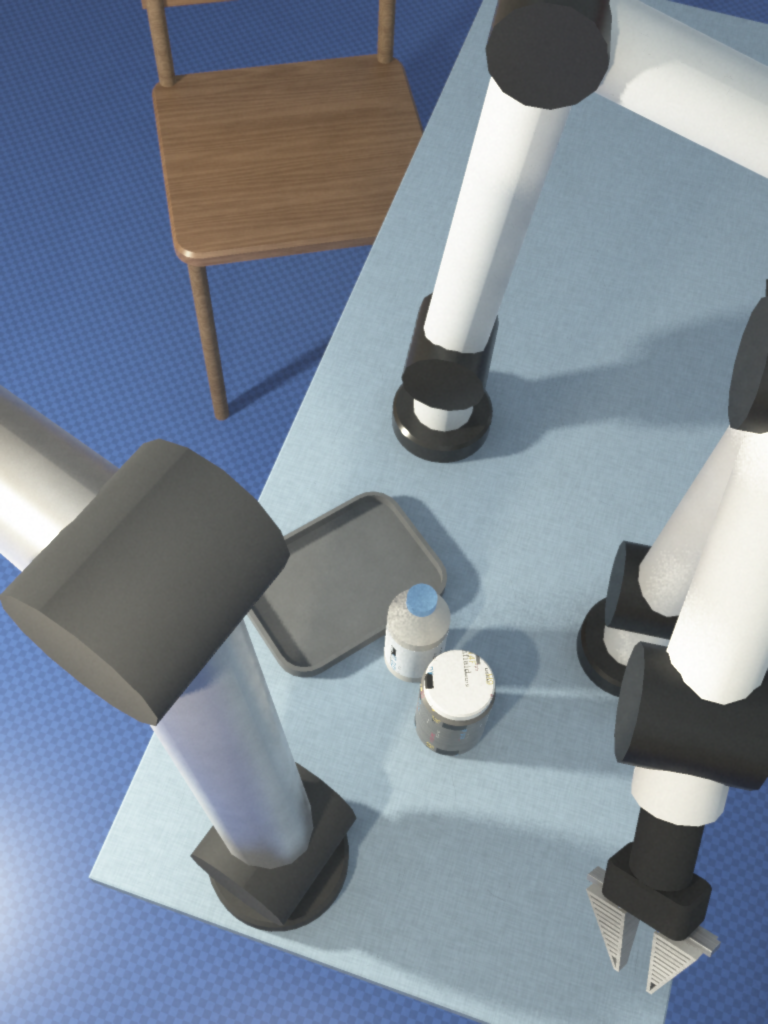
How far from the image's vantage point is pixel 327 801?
97.5 centimetres

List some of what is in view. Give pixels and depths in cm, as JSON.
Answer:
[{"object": "bottle", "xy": [415, 632], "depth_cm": 108.1}, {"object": "tray", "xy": [342, 583], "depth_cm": 123.2}]

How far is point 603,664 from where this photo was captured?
1161 millimetres

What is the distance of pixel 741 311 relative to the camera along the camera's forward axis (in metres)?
1.449

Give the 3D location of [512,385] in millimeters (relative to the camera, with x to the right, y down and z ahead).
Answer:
(162, -160, 1378)

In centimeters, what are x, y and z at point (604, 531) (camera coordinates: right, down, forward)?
(25.9, 2.3, 128.0)

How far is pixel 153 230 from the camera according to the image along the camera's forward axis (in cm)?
231.1

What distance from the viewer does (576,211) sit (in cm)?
152.7

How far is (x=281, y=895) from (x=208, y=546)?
502 mm

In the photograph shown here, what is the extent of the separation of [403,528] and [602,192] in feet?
2.030

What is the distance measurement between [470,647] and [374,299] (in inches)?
19.75

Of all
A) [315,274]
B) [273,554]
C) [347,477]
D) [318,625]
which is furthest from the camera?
[315,274]

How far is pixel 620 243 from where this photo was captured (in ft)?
4.923

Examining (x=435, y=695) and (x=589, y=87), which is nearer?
(x=589, y=87)

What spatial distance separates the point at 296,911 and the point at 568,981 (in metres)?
0.268

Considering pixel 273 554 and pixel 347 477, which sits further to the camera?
pixel 347 477

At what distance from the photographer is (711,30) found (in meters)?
1.727

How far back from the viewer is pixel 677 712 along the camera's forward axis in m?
0.730
